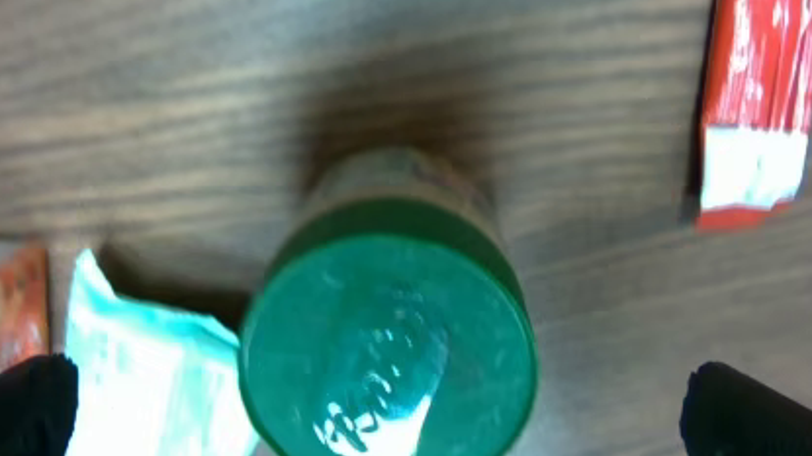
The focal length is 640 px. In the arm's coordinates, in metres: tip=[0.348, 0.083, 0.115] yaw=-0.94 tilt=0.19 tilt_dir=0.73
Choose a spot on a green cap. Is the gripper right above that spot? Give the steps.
Green cap: at (386, 331)
Where the gripper would land: (387, 292)
Offset right in the picture ≈ 0.000 m
Offset up in the picture ≈ -0.009 m
Picture right, in the arm's axes = (cos(yaw), sin(yaw)) = (cos(-0.94), sin(-0.94)) = (0.590, -0.808)
Picture up, in the arm's axes = (-sin(yaw), cos(yaw)) = (0.808, 0.590)
Move = offset right * picture right + offset up * picture up = 0.000 * (0.590, -0.808) + (-0.009) * (0.808, 0.590) = (-0.007, -0.005) m
Target = tip + move = (0.348, 0.083) + (-0.007, -0.005) = (0.341, 0.078) m
Length of the move = sqrt((-0.007)^2 + (-0.005)^2) = 0.009 m
Lined up (within 0.02 m)? 0.009 < 0.02, so yes
